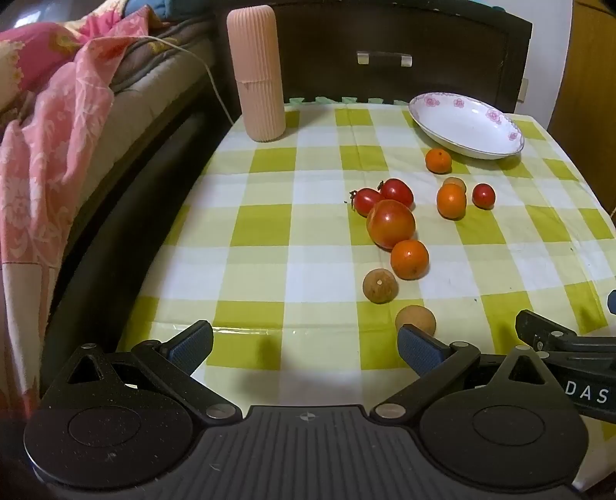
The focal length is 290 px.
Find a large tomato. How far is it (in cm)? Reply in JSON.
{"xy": [390, 224], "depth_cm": 22.9}
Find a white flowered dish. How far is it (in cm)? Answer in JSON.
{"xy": [466, 125], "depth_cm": 37.5}
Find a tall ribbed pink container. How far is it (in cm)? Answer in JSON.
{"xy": [255, 73], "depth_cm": 29.3}
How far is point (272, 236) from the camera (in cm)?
27.1
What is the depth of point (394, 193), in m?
0.269
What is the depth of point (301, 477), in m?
0.041
